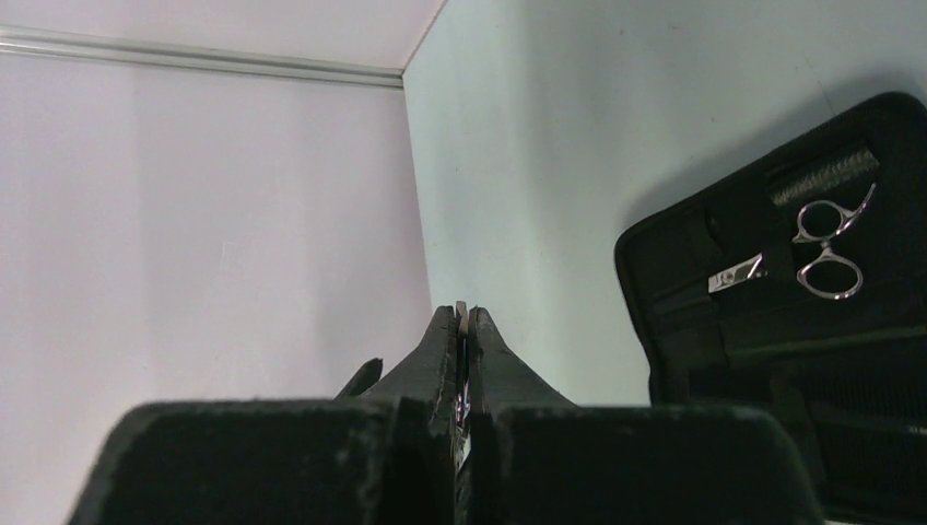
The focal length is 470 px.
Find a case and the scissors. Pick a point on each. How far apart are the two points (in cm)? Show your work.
Case: pixel (789, 352), depth ≈ 28.6 cm
Scissors: pixel (748, 270), depth ≈ 30.3 cm
Gap across the image ≈ 5.2 cm
Depth gap = 30.3 - 28.6 = 1.7 cm
Total distance = √(gap across the image² + depth gap²) = √(5.2² + 1.7²) = 5.5 cm
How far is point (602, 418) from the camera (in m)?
0.034
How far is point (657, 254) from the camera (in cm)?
37.2
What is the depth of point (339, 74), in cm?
88.9
